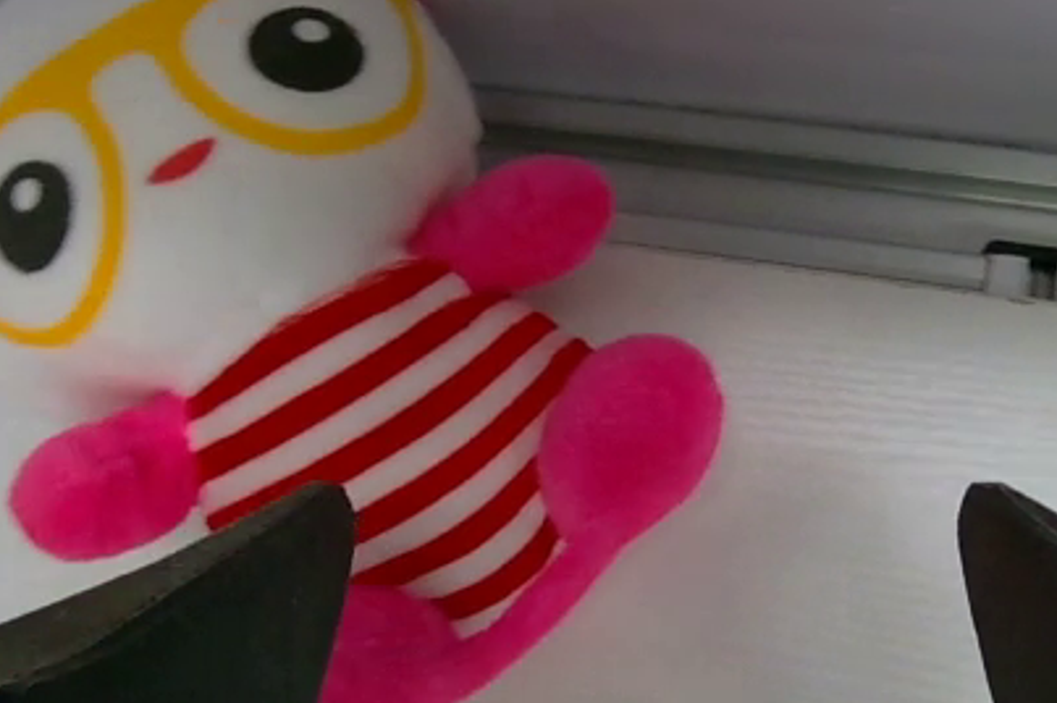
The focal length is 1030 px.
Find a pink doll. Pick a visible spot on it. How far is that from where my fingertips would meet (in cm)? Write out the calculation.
Where the fingertips would meet: at (653, 502), depth ≈ 14.9 cm
Pink doll: at (192, 203), depth ≈ 18.4 cm
Ahead = object depth − fingertip depth = 18.4 − 14.9 = 3.5 cm
Right of the fingertips ≈ -8.4 cm
Down from the fingertips ≈ -4.9 cm
Straight-line distance = √(ahead² + right² + down²) = √(3.5² + (-8.4)² + (-4.9)²) = 10.3 cm
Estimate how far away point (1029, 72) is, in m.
0.23
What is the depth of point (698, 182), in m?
0.29
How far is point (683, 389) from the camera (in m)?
0.19
